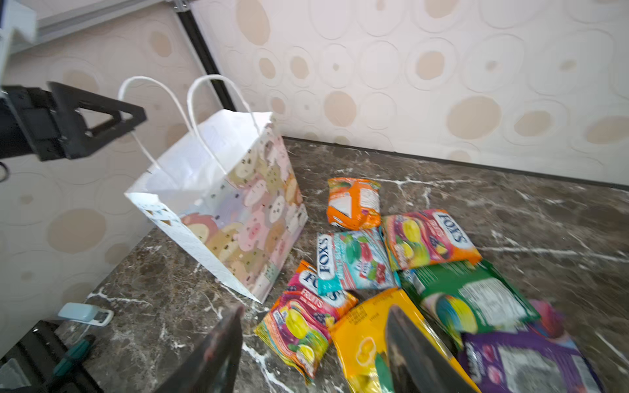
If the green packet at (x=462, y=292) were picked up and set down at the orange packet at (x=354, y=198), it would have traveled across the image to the left.
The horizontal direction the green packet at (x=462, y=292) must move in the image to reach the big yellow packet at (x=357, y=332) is left.
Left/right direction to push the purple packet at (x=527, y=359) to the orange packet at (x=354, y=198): left.
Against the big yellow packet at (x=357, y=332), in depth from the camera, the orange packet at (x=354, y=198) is farther.
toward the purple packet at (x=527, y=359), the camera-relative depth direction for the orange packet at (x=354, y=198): closer
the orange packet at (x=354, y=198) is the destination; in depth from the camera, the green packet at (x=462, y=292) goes farther
